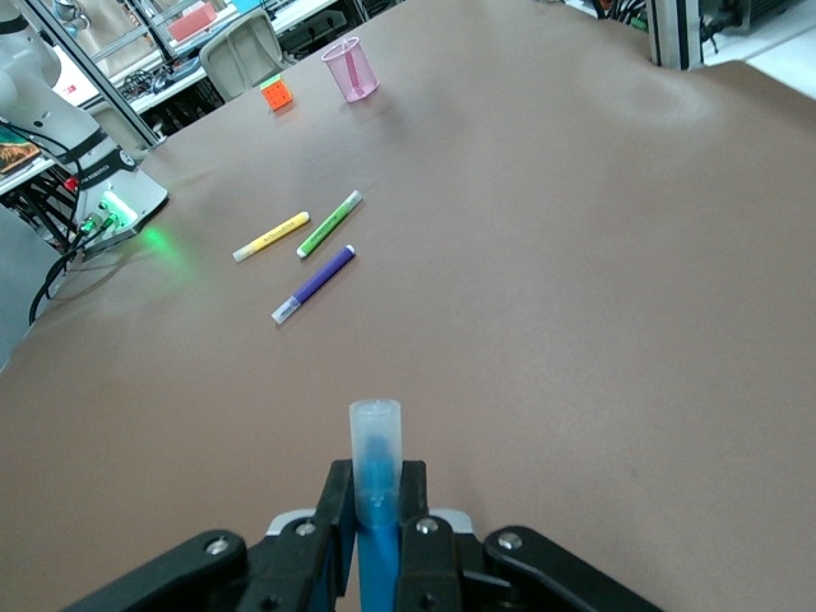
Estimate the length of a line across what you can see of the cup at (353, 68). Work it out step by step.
Real size: about 7.5 cm
Edges: (335, 79), (366, 61)
Size in pixels = sqrt((366 - 335)^2 + (79 - 61)^2) = 36 px
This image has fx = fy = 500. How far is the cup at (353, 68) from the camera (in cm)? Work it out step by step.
Depth = focal length * real size / size in pixels = 500 * 7.5 / 36 = 104.2 cm
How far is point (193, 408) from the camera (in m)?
0.549
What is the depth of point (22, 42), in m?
0.905
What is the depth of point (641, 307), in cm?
39.1
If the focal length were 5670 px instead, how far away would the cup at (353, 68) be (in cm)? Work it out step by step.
Depth = focal length * real size / size in pixels = 5670 * 7.5 / 36 = 1181.2 cm
